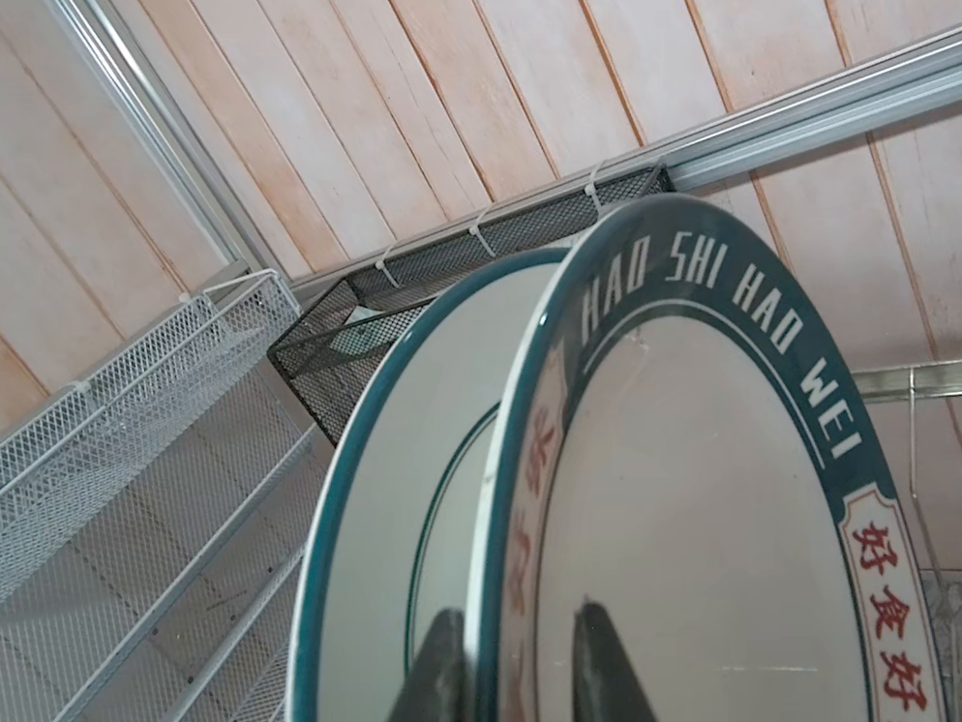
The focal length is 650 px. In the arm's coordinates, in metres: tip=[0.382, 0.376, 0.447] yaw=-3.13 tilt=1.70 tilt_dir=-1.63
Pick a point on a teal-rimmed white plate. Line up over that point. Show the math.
Teal-rimmed white plate: pixel (688, 494)
Where the gripper would land: (543, 691)
Error right in the image ≈ 0.029 m
Error up in the image ≈ 0.051 m
Image right, in the arm's axes = (cos(yaw), sin(yaw)) = (cos(-3.13), sin(-3.13)) = (-1.000, -0.012)
Image up, in the arm's axes = (-sin(yaw), cos(yaw)) = (0.012, -1.000)
Move = error right × image right + error up × image up = 0.029 × (-1.000, -0.012) + 0.051 × (0.012, -1.000) = (-0.028, -0.051) m
New position = tip + move = (0.382, 0.376) + (-0.028, -0.051) = (0.354, 0.325) m
Length of the move = √((-0.028)² + (-0.051)²) = 0.058 m
Lined up before the move (within 0.02 m)? 0.058 ≥ 0.02, so no
